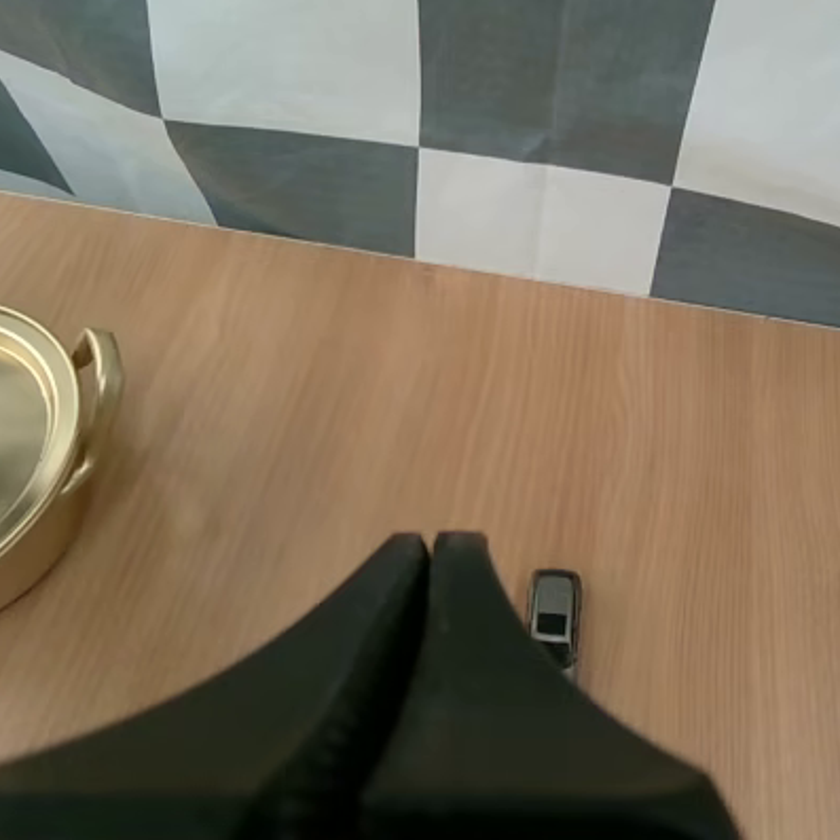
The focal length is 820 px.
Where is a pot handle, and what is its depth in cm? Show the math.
Pixel: (96, 348)
Endpoints: (89, 474), (101, 331)
Apparent size = sqrt((101 - 89)^2 + (474 - 331)^2) = 144 px
Physical size: about 6.8 cm
Depth = focal length * physical size / apparent size = 820 * 6.8 / 144 = 38.7 cm
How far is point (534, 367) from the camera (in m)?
0.500
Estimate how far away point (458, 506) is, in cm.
44.3
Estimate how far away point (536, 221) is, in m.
0.520
